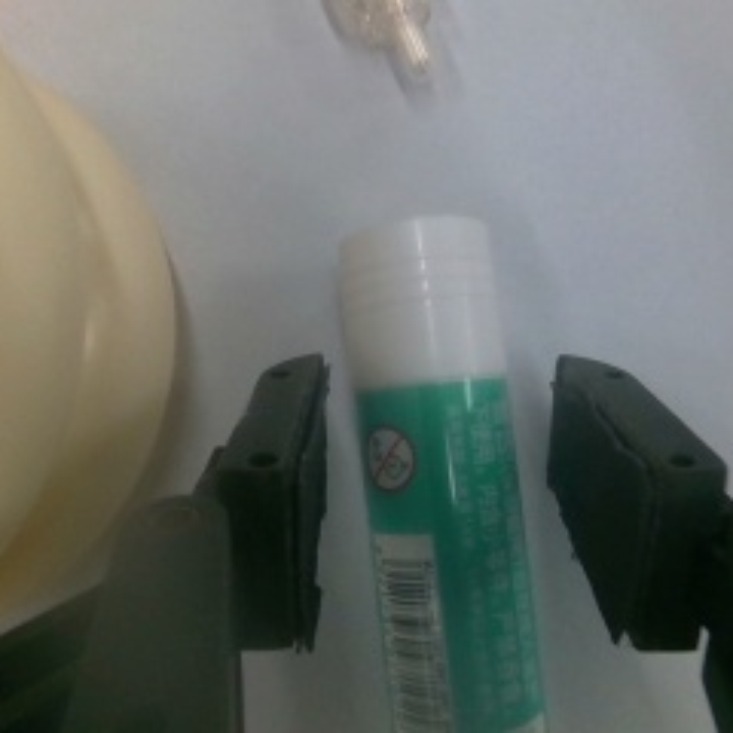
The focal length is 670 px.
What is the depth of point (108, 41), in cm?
13.1
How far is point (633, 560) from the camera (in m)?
0.07
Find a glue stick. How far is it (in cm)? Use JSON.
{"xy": [423, 346], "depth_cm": 9.8}
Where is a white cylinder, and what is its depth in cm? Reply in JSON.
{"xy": [419, 306], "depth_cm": 9.8}
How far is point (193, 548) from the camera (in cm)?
6.4
